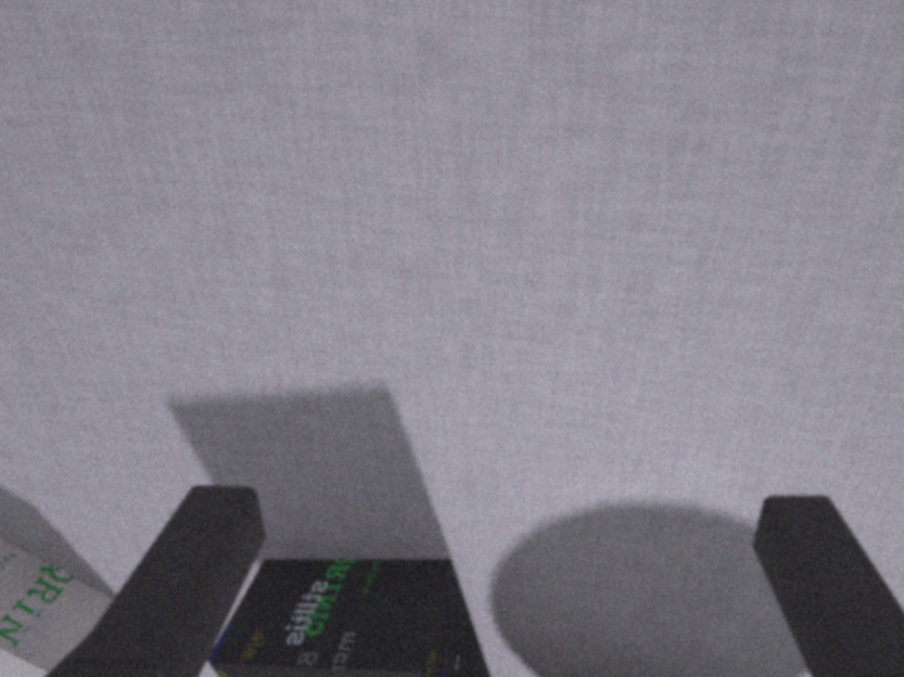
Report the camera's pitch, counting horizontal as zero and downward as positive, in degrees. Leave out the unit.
56
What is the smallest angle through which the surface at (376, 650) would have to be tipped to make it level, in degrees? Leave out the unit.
90
